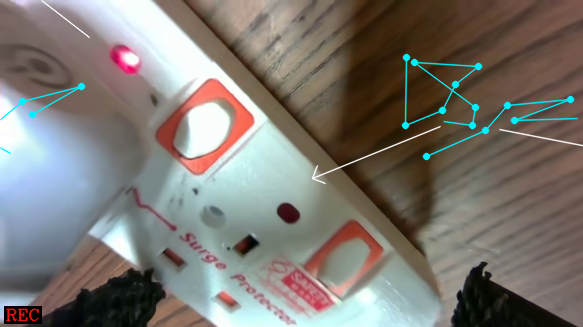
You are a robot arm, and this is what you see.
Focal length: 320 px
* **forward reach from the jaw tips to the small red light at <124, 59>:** 0.5 centimetres
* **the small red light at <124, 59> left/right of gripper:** left
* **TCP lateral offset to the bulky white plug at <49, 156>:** 4.1 centimetres to the left
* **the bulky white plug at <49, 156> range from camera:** 5.0 centimetres
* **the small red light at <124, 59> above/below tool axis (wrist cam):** 6.5 centimetres up
